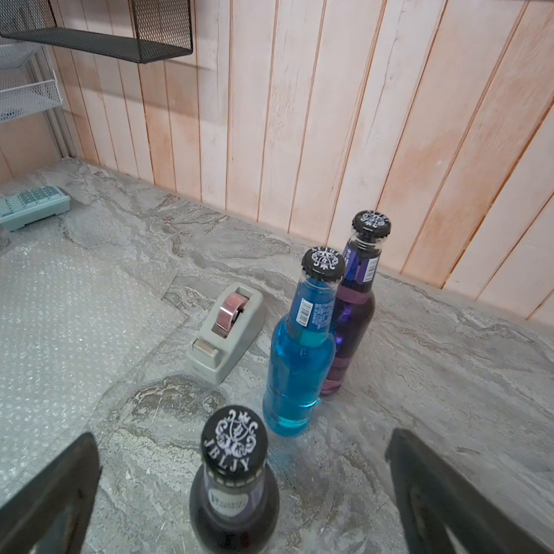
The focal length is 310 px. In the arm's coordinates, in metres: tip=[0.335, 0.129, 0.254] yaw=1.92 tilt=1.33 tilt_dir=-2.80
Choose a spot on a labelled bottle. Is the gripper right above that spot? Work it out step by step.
Labelled bottle: pixel (233, 508)
Spot straight below the gripper: (248, 498)
Error right in the picture ≈ -0.007 m
Error up in the picture ≈ 0.002 m
Picture right, in the arm's axes = (cos(yaw), sin(yaw)) = (cos(1.92), sin(1.92)) = (-0.342, 0.940)
Picture up, in the arm's axes = (-sin(yaw), cos(yaw)) = (-0.940, -0.342)
Move = error right × picture right + error up × picture up = -0.007 × (-0.342, 0.940) + 0.002 × (-0.940, -0.342) = (0.001, -0.007) m
Target = tip + move = (0.335, 0.129) + (0.001, -0.007) = (0.336, 0.122) m
Length of the move = √(0.001² + (-0.007)²) = 0.007 m
Lined up (within 0.02 m)? 0.007 < 0.02, so yes
